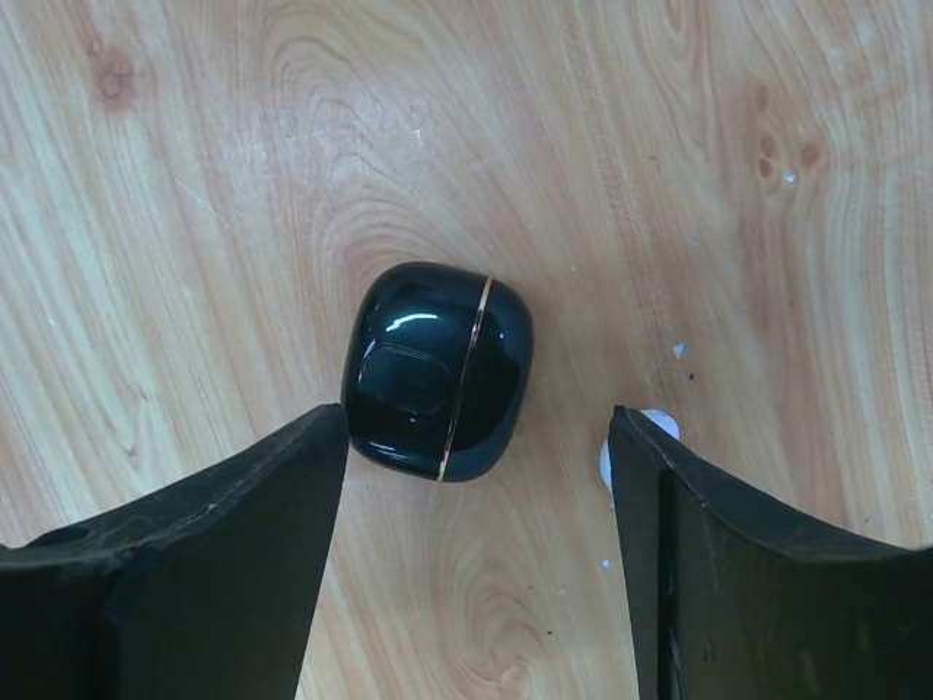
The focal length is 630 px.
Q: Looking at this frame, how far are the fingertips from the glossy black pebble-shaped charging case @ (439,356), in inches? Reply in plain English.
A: The distance separating the glossy black pebble-shaped charging case @ (439,356) from the fingertips is 0.7 in.
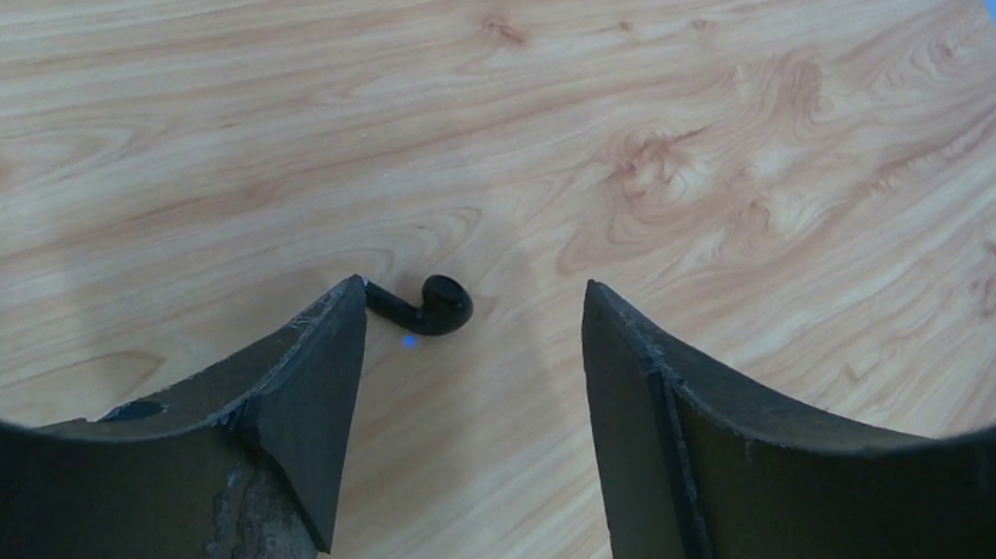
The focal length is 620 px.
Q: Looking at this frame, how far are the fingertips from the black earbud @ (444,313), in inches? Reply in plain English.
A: The distance separating the black earbud @ (444,313) from the fingertips is 0.8 in.
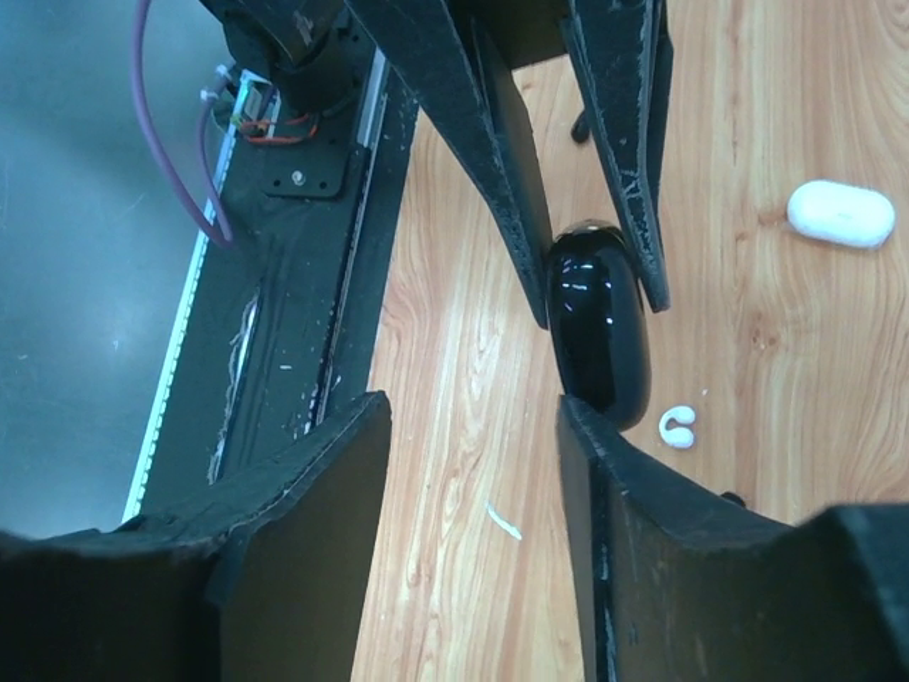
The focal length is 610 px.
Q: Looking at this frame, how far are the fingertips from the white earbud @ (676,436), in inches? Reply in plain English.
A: The distance separating the white earbud @ (676,436) from the fingertips is 11.1 in.
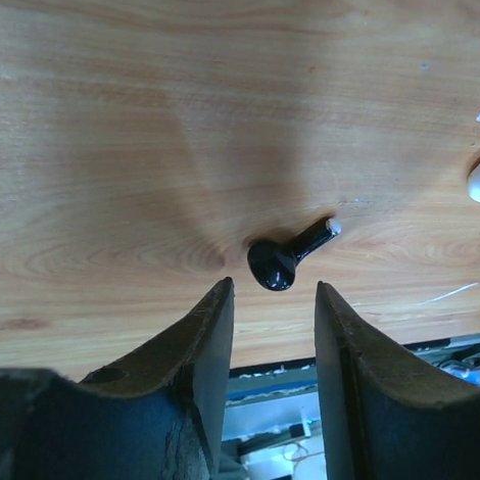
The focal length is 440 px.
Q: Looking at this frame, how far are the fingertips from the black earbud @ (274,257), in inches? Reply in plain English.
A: The distance separating the black earbud @ (274,257) from the fingertips is 0.6 in.
